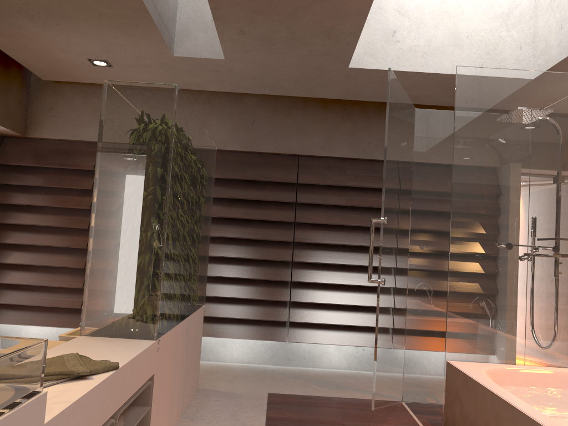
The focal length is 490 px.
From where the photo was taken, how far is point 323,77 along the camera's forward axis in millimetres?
4077

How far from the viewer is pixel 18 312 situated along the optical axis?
469 centimetres

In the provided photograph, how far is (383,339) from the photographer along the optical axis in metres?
3.00

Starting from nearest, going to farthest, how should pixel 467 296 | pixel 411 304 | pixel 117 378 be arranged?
pixel 117 378
pixel 467 296
pixel 411 304

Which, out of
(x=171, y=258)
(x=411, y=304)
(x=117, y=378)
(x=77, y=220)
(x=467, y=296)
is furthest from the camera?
(x=77, y=220)

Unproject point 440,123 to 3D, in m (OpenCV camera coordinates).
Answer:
(1.20, -0.68, 3.76)

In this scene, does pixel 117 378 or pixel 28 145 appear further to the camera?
pixel 28 145

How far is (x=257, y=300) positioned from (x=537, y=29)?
130 inches

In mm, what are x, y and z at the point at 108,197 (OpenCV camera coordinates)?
(-817, -74, 2296)

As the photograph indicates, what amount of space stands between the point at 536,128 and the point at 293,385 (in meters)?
2.52

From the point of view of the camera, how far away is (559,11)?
11.5ft

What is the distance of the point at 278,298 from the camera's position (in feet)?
15.3

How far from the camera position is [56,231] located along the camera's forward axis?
4765 mm

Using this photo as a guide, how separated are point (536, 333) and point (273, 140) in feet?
9.61

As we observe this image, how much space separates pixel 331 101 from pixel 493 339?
287 cm

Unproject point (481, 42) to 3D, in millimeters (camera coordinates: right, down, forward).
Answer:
(1541, -1328, 3843)

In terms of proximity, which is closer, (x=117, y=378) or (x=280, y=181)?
(x=117, y=378)

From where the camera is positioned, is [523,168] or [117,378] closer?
[117,378]

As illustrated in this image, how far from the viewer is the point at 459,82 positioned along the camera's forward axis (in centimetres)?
288

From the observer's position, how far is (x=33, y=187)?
4.82m

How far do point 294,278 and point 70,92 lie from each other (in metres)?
2.87

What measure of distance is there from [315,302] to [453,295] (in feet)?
6.61

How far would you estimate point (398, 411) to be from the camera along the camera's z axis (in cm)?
337
